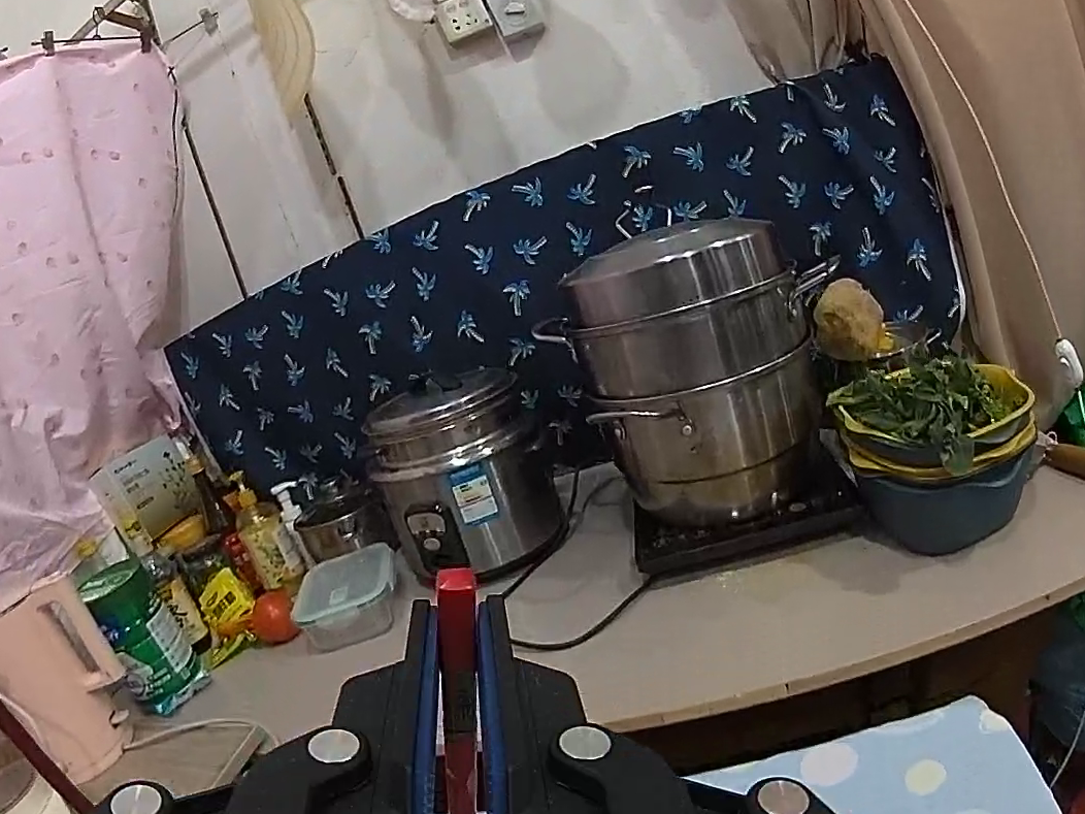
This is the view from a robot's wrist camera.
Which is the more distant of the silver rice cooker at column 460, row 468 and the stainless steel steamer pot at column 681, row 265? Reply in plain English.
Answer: In this photo, of the silver rice cooker at column 460, row 468 and the stainless steel steamer pot at column 681, row 265, the more distant one is the silver rice cooker.
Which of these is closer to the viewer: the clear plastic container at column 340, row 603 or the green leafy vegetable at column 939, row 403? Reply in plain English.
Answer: In the depth comparison of the clear plastic container at column 340, row 603 and the green leafy vegetable at column 939, row 403, the closer one is the green leafy vegetable.
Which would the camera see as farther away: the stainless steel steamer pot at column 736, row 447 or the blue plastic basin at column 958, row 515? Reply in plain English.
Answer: Between the stainless steel steamer pot at column 736, row 447 and the blue plastic basin at column 958, row 515, the greater distance from the camera belongs to the stainless steel steamer pot.
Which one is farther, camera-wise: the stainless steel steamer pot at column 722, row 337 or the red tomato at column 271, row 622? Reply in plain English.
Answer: Between the stainless steel steamer pot at column 722, row 337 and the red tomato at column 271, row 622, the more distant from the lens is the red tomato.
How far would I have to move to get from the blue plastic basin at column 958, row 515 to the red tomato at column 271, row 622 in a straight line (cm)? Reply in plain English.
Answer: The 3D distance between the blue plastic basin at column 958, row 515 and the red tomato at column 271, row 622 comes to 90.3 cm.
